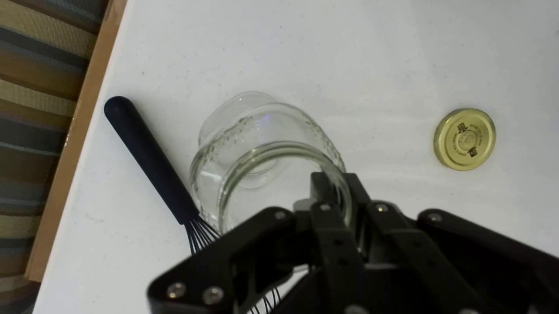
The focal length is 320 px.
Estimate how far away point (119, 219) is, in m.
0.298
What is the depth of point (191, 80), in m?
0.285
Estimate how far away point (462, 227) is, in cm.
11.4
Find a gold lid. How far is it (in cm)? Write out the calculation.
Position in the image: (464, 133)
Edges: (465, 108), (465, 170)
Size in the image = 170 − 108 = 62 px
Actual size ≈ 6.4 cm
Distance = focal length × actual size / size in the image = 320 × 6.4 / 62 = 33.0 cm
